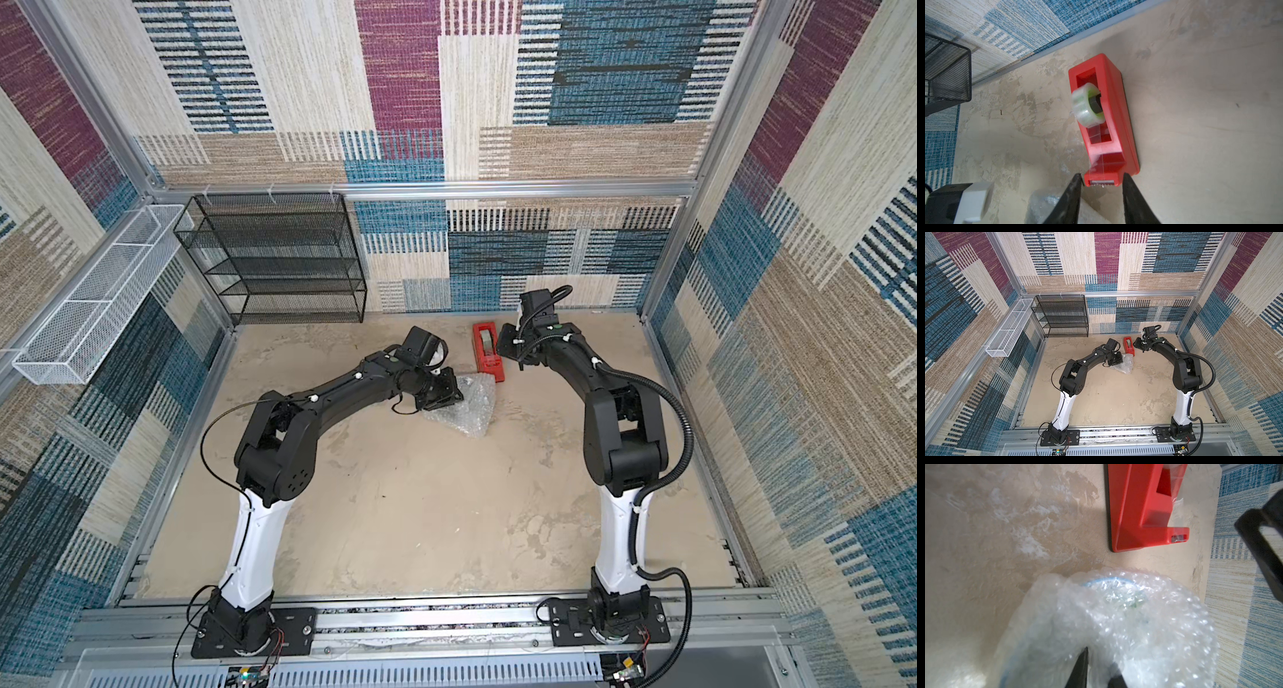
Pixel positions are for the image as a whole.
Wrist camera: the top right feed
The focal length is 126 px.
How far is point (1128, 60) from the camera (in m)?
0.210
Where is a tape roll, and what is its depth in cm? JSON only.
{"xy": [1088, 105], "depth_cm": 14.3}
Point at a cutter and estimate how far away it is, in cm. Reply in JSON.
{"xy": [1102, 182], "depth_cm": 13.9}
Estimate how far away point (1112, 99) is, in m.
0.155
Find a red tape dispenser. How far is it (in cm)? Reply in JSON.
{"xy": [1107, 120], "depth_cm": 15.0}
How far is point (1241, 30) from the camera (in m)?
0.150
